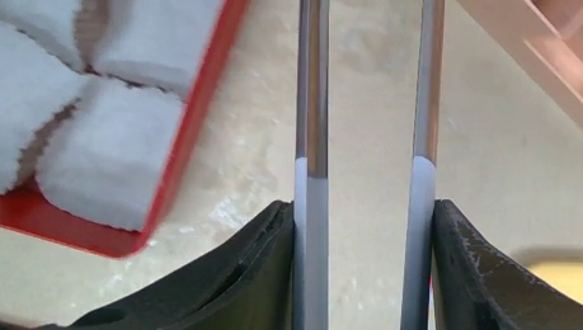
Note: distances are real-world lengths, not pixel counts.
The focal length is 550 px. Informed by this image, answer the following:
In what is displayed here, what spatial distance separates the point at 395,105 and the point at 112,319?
29.3 cm

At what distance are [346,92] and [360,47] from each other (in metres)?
0.030

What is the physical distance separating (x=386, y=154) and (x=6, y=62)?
0.227 m

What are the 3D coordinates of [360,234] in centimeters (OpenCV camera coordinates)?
(4.7, 4.6, 36.5)

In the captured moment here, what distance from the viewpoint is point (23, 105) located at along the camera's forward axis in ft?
1.118

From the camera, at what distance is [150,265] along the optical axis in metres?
0.368

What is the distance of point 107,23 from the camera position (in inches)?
12.78

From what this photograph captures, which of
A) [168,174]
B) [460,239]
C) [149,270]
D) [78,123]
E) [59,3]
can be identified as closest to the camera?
[460,239]

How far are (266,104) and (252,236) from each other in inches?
9.42

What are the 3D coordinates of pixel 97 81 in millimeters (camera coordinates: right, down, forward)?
(-108, -48, 334)

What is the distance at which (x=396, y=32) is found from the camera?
1.113 ft

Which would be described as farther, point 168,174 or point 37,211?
point 37,211

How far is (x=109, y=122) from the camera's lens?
0.342 metres

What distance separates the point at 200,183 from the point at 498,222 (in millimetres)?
200

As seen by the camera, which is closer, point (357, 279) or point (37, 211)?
point (37, 211)

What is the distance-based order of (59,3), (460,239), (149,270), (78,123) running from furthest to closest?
1. (149,270)
2. (78,123)
3. (59,3)
4. (460,239)

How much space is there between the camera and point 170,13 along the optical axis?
0.330m

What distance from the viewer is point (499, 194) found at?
1.181 feet

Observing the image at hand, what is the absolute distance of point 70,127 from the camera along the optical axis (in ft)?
1.118

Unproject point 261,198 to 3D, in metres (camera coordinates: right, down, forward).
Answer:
(-0.017, 0.021, 0.360)

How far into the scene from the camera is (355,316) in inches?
14.79

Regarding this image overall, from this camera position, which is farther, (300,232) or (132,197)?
(132,197)
